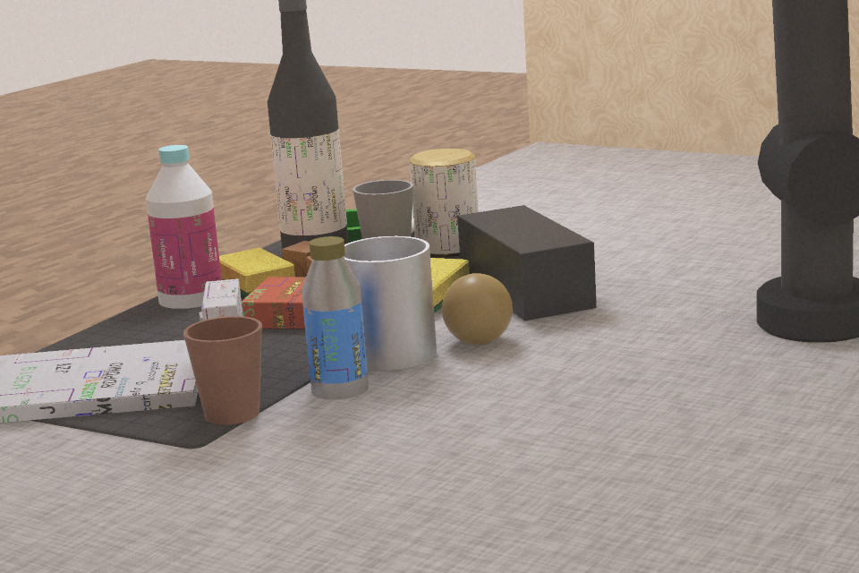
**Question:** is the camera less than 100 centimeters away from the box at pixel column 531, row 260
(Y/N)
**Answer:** N.

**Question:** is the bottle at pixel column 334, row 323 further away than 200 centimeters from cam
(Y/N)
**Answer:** N.

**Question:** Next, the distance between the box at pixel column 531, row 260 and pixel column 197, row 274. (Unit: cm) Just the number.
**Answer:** 36

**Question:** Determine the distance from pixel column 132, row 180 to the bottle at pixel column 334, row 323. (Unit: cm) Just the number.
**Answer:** 389

